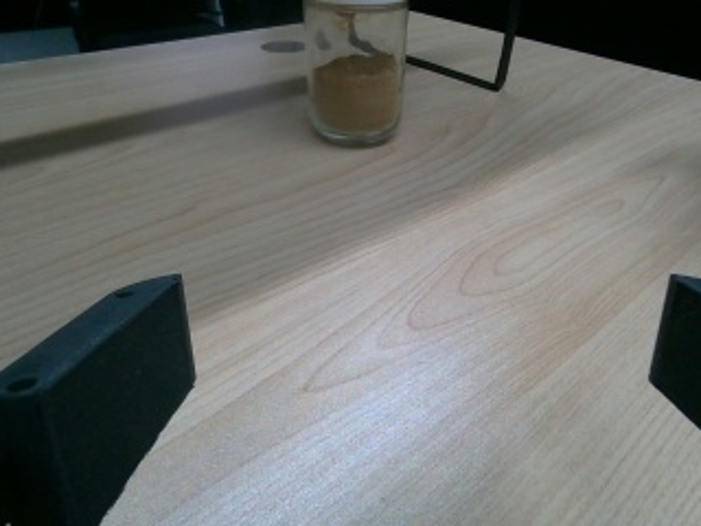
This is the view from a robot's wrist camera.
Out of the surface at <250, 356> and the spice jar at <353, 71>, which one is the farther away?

Farther: the spice jar at <353, 71>

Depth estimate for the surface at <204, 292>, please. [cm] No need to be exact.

Around 15cm.

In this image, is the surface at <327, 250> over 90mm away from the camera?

Yes

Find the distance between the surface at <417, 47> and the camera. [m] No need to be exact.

Looks like 0.40m.

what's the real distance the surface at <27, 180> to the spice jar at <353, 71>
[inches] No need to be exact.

Roughly 6in.

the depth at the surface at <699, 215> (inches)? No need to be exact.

It's roughly 7in from the lens.

